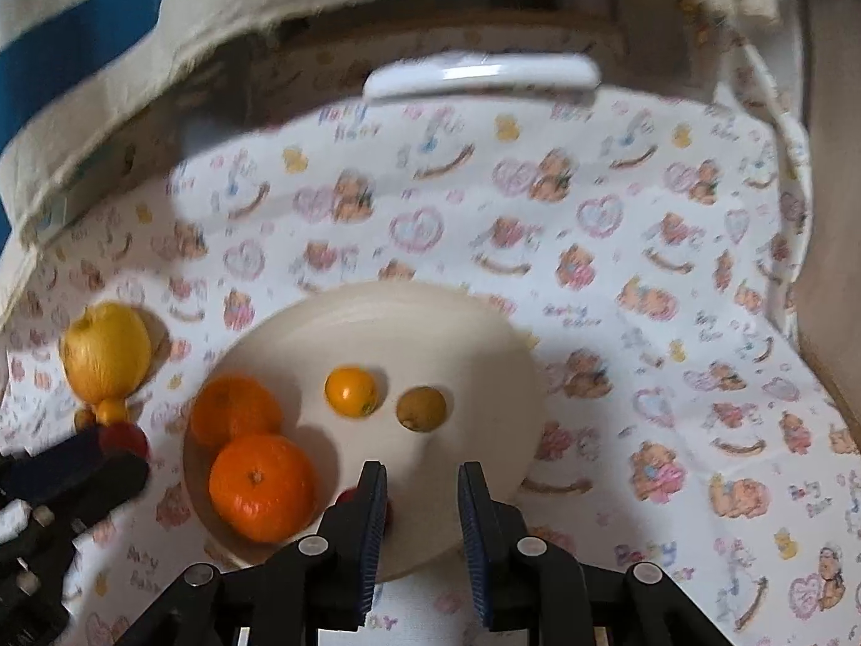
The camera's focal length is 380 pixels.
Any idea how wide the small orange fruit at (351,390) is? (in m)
0.03 m
